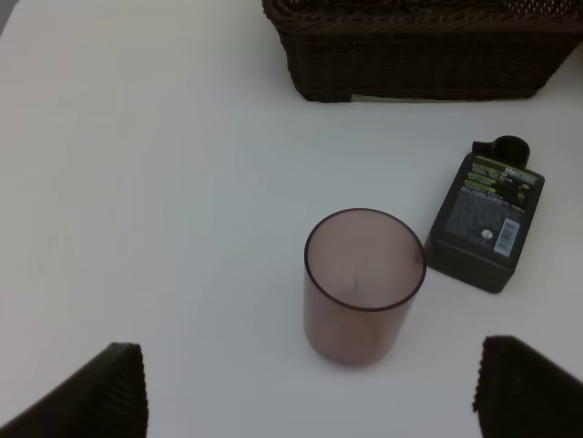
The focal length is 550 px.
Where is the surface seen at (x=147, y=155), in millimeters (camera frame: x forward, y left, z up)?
(470, 126, 56)

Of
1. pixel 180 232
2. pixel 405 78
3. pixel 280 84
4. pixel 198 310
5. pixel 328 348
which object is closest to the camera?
pixel 328 348

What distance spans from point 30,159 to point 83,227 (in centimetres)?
9.1

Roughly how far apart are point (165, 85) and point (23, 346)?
268mm

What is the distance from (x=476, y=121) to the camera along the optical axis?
50.3 cm

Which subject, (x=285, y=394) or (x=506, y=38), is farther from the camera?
(x=506, y=38)

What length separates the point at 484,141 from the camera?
0.487m

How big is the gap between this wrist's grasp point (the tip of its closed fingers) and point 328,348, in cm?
22.8

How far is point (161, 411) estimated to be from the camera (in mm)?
342

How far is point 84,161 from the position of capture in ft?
1.523

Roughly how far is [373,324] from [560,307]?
171 mm

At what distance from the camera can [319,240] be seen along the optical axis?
0.319 m

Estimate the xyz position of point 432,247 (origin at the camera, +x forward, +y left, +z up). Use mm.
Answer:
(395, -97, -19)

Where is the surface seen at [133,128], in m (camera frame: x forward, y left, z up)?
(0.489, 0.143, 0.082)

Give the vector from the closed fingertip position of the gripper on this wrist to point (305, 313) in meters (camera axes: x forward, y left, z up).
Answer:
(0.221, -0.003, -0.027)

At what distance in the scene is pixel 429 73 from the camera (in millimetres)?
477

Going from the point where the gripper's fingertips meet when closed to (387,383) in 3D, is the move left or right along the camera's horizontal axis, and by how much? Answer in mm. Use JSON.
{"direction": "right", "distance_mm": 55}

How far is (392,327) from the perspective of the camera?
31.1 cm

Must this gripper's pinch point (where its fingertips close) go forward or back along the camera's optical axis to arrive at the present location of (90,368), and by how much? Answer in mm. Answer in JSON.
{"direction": "back", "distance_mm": 19}

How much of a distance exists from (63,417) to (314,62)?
0.411m

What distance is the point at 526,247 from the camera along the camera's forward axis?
0.421 m

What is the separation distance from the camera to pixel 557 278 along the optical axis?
0.405 meters

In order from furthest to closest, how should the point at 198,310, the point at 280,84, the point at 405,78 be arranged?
1. the point at 280,84
2. the point at 405,78
3. the point at 198,310

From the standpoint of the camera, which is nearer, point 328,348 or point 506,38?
point 328,348

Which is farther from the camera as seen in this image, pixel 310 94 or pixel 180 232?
pixel 310 94

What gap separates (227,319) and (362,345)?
101mm

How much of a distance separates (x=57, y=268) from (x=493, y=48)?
37.6 centimetres
